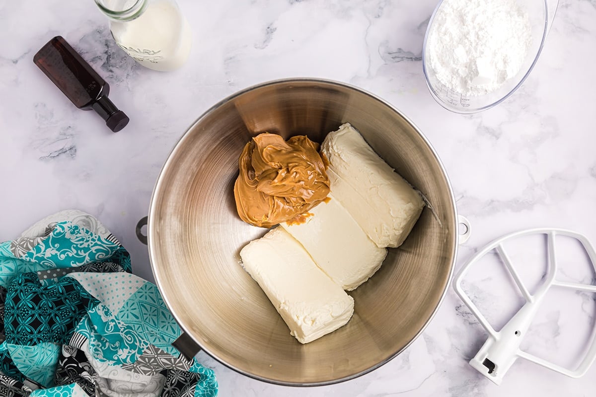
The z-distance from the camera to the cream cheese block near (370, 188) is 18.2 in.
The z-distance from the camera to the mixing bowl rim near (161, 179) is 16.6 in.
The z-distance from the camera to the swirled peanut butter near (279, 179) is 18.4 in.
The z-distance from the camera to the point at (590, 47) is 20.0 in.
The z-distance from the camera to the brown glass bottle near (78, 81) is 19.6 in.
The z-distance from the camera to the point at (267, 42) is 20.0 in.
